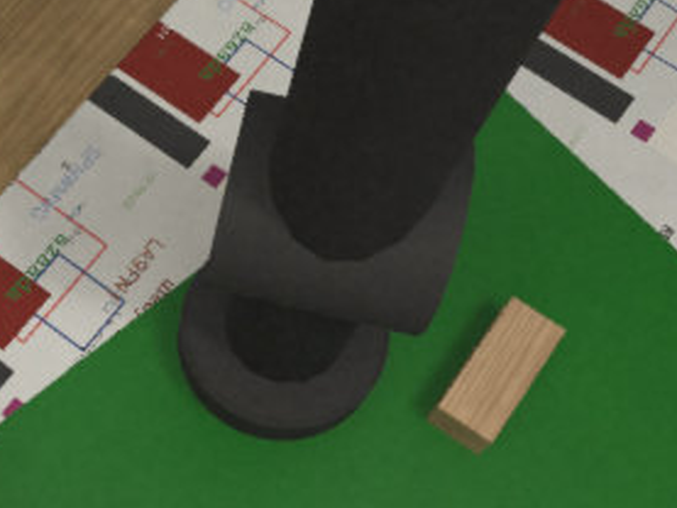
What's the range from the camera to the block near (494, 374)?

68cm

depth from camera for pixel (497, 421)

67cm

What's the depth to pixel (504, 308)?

70cm

